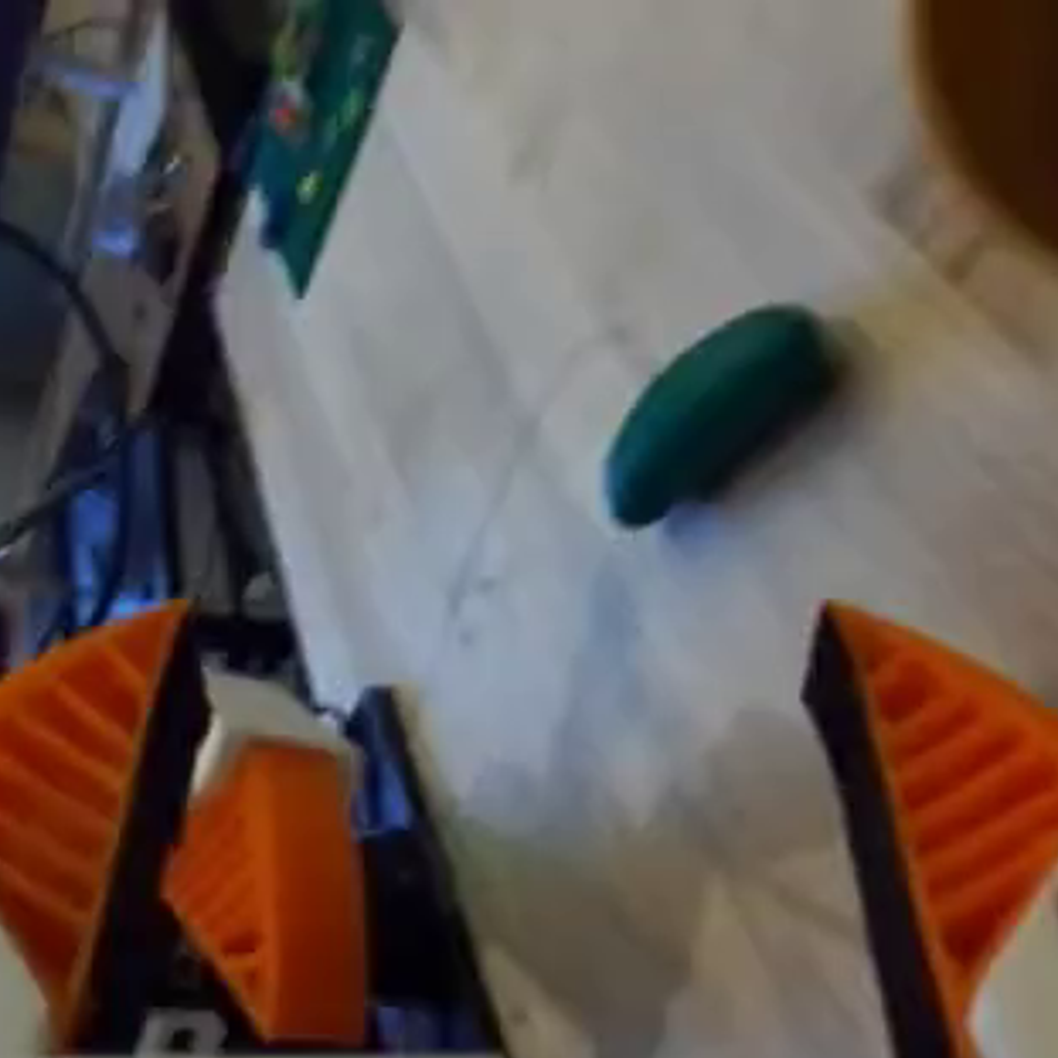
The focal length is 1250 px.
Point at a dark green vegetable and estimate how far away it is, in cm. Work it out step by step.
Pixel: (756, 375)
Endpoints: (607, 496), (821, 323)
Apparent size = √((821 − 607)² + (496 − 323)²) = 275 px
Physical size ≈ 8.1 cm
Distance = focal length × physical size ÷ apparent size = 1250 × 8.1 ÷ 275 = 36.8 cm
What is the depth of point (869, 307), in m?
0.339
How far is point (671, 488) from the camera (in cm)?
36.7
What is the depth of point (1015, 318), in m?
0.296
